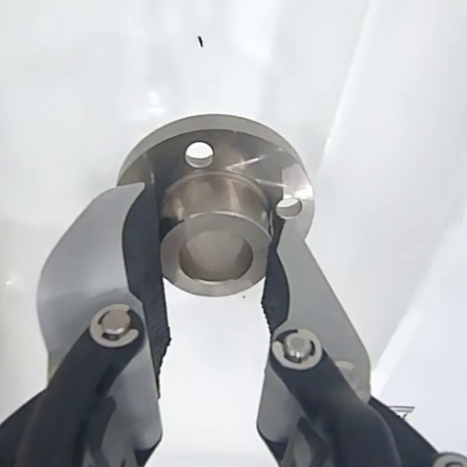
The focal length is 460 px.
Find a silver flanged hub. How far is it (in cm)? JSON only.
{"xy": [225, 177], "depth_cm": 12.0}
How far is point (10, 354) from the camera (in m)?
0.254
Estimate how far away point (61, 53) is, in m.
0.196
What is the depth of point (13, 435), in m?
0.080
